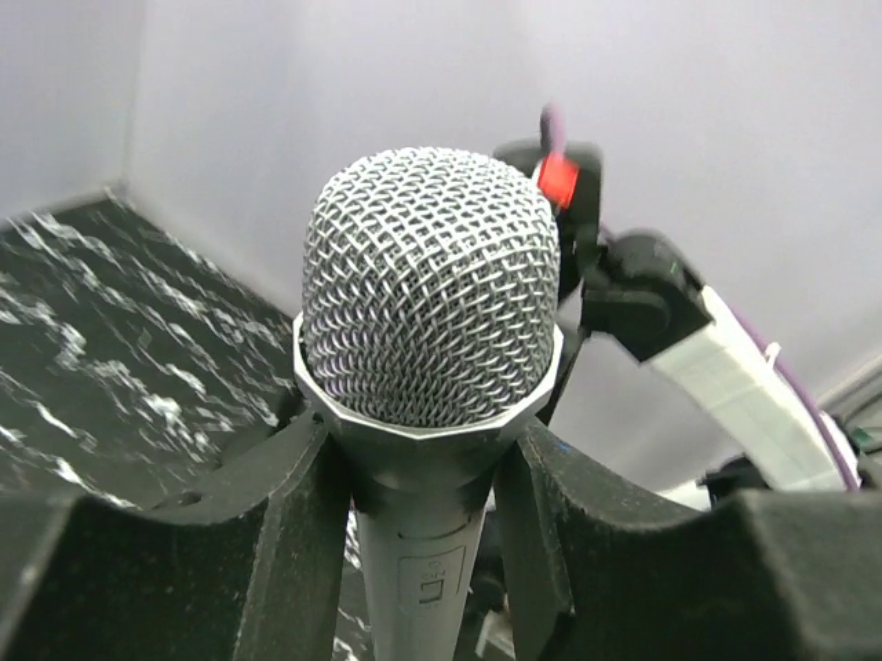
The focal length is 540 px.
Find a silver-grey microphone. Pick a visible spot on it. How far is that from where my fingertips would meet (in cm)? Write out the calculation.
Where the fingertips would meet: pixel (424, 401), depth: about 14.9 cm
Silver-grey microphone: pixel (427, 336), depth: about 7.6 cm
Forward = object depth - fingertip depth = 7.6 - 14.9 = -7.3 cm
Right of the fingertips: about 0.1 cm
Down from the fingertips: about -1.8 cm
Distance = sqrt(forward^2 + right^2 + down^2) = sqrt((-7.3)^2 + 0.1^2 + (-1.8)^2) = 7.5 cm
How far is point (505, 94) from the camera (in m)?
0.616
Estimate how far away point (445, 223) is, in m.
0.074
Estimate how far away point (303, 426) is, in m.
0.110
